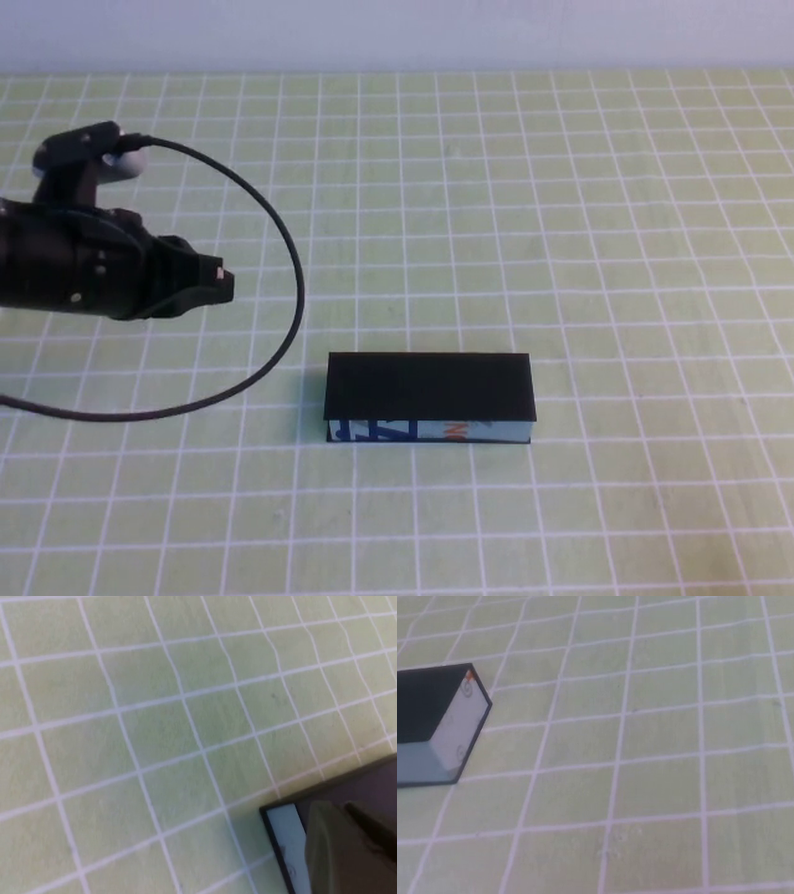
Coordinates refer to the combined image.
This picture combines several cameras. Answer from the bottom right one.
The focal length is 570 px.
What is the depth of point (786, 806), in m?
0.281
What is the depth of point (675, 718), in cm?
34.0
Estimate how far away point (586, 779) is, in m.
0.319
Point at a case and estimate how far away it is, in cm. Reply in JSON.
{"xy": [427, 725], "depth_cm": 32.1}
